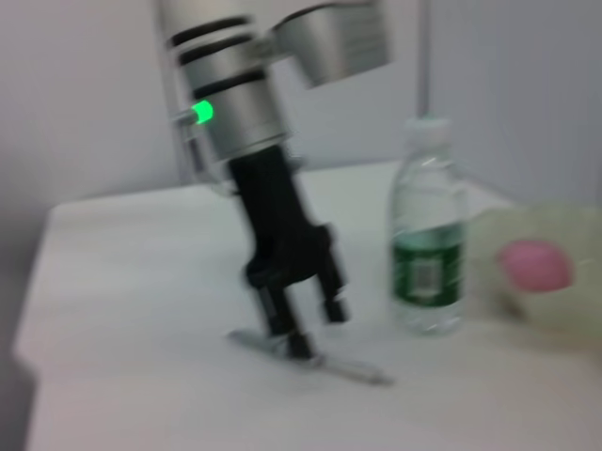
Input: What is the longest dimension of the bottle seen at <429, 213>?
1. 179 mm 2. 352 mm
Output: 1.
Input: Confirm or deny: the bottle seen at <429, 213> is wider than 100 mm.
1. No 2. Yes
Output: 1.
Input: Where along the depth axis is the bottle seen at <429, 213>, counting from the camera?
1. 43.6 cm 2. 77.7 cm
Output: 1.
